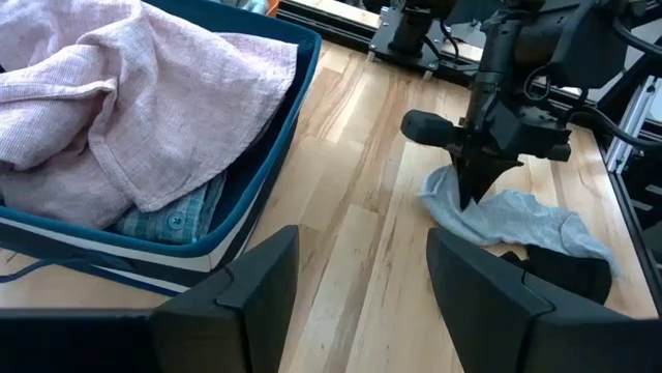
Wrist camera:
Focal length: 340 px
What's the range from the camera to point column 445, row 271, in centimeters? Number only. 9.1
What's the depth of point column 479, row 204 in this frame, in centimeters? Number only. 41.3
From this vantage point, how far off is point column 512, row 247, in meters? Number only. 0.394
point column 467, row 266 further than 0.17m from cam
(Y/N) N
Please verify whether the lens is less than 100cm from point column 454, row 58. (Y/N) Y
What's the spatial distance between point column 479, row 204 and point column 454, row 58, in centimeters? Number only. 34.2
